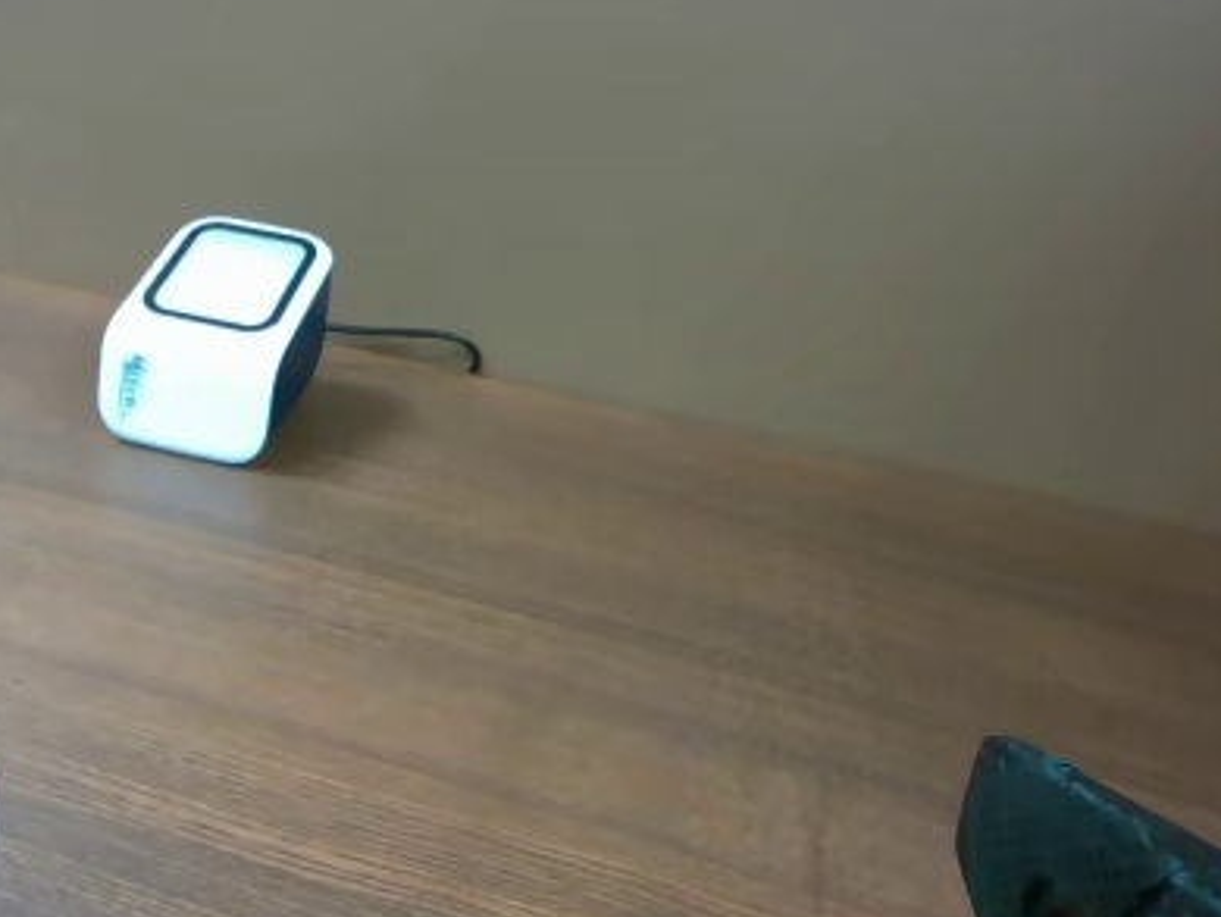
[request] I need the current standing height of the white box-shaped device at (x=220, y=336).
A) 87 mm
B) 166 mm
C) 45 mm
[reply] A)
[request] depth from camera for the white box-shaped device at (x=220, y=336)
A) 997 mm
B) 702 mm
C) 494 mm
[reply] C)
